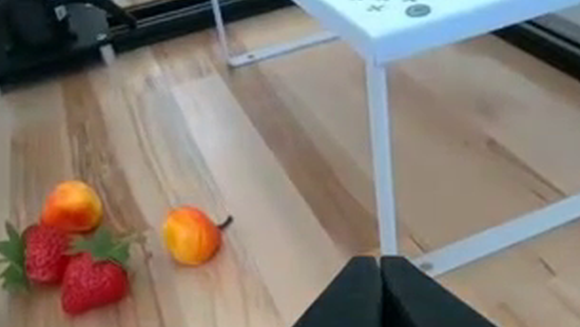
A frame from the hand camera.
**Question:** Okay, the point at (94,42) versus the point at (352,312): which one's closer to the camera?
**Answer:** point at (352,312)

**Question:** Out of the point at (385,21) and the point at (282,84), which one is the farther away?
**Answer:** point at (282,84)

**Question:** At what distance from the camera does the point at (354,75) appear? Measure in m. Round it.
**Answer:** 0.50

